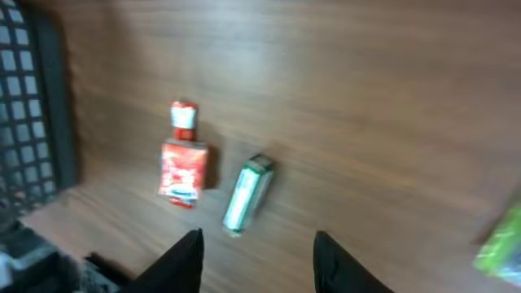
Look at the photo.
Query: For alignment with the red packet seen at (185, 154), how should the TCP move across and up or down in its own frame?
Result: 8.9 centimeters to the left and 7.0 centimeters down
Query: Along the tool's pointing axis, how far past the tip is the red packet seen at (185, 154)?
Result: 21.4 centimeters
